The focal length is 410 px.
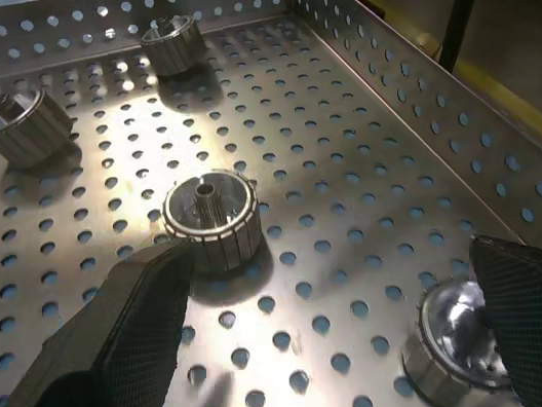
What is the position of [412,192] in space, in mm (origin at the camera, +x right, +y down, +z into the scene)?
(62, -4, 174)

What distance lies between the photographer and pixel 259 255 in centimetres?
15.7

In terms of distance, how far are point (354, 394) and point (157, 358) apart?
7.1 centimetres

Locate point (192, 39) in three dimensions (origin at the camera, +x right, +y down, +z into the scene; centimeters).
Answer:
(-4.6, -9.5, 23.8)

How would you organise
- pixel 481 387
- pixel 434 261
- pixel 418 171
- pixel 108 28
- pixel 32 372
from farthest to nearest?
pixel 108 28
pixel 418 171
pixel 434 261
pixel 481 387
pixel 32 372

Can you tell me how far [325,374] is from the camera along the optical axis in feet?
0.41

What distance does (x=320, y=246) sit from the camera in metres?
0.16

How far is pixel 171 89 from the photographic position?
241 millimetres

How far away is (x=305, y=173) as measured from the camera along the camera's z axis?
0.19m

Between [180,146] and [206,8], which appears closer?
[180,146]

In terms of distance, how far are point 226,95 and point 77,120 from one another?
8.3cm

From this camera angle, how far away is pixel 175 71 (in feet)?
0.80

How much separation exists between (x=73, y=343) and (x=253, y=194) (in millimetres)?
95

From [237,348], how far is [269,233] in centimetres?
5.0

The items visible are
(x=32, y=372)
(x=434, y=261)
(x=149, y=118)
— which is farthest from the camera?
(x=149, y=118)

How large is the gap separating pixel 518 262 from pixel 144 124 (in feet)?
0.63

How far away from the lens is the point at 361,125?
207mm

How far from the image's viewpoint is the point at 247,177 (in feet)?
0.61

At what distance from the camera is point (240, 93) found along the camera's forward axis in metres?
0.23

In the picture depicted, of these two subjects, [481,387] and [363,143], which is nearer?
[481,387]

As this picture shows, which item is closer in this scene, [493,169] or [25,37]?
[493,169]

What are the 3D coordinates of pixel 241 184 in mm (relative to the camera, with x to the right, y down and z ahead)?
(-11, -7, 152)
